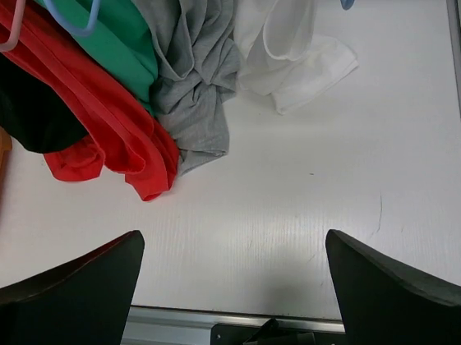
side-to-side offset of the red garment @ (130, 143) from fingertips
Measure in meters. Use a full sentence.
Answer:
Centering the tool tip on the red garment @ (130, 143) calls for a sideways translation of 0.111 m left.
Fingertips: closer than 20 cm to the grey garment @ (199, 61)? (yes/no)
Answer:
no
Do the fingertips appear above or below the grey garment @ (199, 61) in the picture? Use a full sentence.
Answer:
In the picture, the fingertips are below the grey garment @ (199, 61).
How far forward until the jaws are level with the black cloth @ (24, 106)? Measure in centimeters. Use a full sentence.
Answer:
The along-axis distance from the fingertips to the black cloth @ (24, 106) works out to 23.1 cm.
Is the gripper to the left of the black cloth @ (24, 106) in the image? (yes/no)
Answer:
no
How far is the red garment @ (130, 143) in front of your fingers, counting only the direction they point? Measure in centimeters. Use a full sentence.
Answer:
In the gripper's forward direction, the gap from the tips to the red garment @ (130, 143) measures 18.1 cm.
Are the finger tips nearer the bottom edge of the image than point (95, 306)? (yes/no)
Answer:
No.
